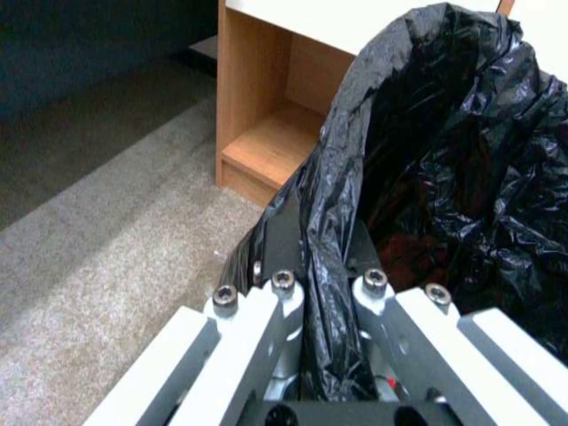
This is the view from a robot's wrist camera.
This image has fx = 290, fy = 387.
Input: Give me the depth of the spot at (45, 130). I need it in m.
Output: Estimated at 0.656 meters.
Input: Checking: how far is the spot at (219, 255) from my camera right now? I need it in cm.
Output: Around 50.1 centimeters.
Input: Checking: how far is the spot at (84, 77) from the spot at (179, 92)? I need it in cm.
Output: Around 49.7 centimeters, point to point.
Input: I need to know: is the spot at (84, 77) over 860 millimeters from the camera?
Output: no
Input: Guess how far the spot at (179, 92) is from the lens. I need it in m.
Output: The depth is 0.866 meters.
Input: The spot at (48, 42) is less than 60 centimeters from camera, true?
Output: yes
